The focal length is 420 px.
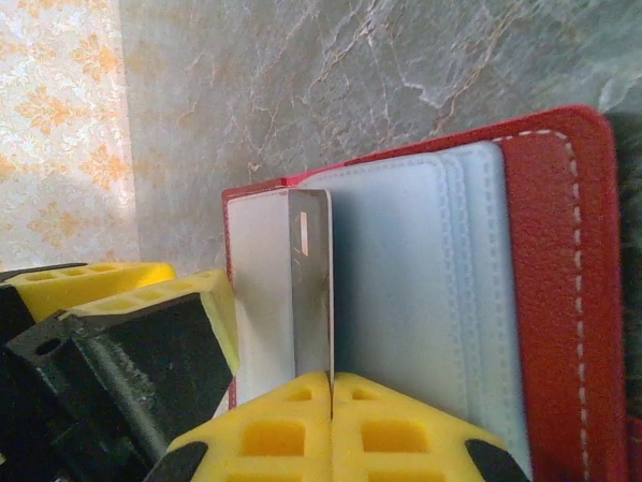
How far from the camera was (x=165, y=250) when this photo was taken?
14.79 inches

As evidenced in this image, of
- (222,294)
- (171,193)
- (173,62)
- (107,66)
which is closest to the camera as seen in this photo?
(222,294)

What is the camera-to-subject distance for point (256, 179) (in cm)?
16.7

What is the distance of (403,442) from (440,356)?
0.016m

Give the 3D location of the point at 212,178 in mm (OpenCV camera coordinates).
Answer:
(-57, -33, 223)

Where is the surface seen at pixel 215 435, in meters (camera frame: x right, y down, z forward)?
(-0.017, 0.031, 0.066)

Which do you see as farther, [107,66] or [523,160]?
[107,66]

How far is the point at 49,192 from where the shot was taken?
0.540 metres

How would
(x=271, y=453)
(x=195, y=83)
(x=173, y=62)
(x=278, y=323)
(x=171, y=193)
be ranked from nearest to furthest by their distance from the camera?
(x=271, y=453) → (x=278, y=323) → (x=195, y=83) → (x=173, y=62) → (x=171, y=193)

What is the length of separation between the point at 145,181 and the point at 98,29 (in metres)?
0.256

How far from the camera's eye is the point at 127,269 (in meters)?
0.180

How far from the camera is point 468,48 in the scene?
0.236 ft

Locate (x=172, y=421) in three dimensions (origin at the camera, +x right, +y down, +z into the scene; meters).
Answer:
(-0.045, 0.055, 0.129)

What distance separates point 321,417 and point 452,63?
6.7cm

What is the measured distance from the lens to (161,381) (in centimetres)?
12.5

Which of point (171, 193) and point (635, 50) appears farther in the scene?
point (171, 193)

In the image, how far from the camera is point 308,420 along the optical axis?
71 millimetres

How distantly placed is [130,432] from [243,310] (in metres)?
0.053

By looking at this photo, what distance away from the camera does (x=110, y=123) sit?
1.855 feet

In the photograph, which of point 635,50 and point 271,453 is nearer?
point 635,50

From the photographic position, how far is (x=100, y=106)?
559 millimetres

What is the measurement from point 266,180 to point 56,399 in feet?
0.304

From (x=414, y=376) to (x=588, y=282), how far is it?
0.120 ft
